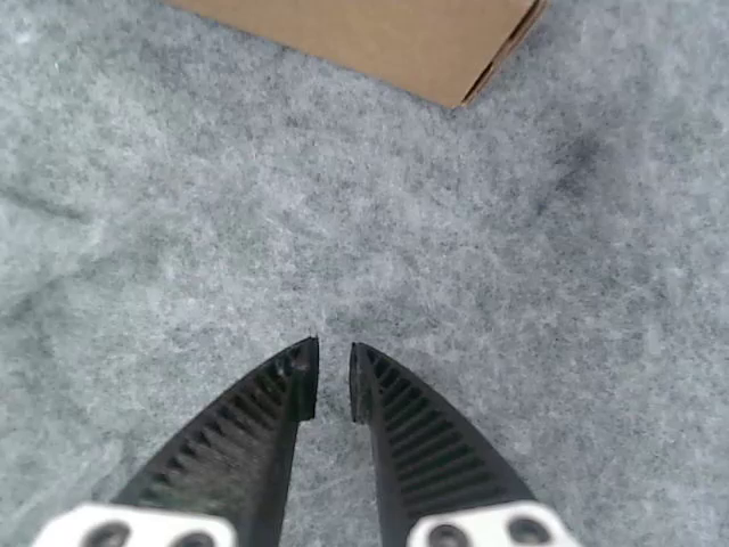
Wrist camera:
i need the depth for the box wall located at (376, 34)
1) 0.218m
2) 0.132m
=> 2
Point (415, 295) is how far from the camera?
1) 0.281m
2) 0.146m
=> 2
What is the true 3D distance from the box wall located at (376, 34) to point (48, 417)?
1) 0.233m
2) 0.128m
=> 2
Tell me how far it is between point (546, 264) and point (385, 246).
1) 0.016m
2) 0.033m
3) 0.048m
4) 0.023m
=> 3
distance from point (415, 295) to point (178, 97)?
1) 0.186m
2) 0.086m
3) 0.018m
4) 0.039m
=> 2
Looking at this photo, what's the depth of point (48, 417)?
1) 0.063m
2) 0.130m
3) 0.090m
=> 2
